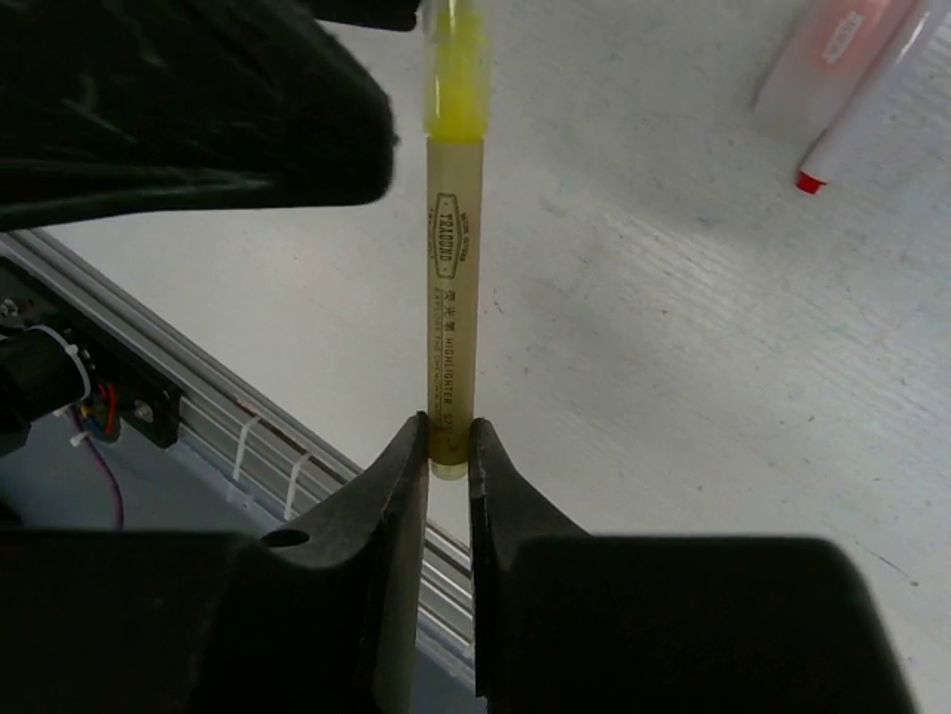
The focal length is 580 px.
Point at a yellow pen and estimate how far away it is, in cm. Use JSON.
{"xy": [467, 115], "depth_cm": 10.9}
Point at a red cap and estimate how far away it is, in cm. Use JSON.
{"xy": [810, 185], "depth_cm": 18.9}
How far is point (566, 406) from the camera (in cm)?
27.9
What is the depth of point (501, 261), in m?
0.260
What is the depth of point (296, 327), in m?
0.340
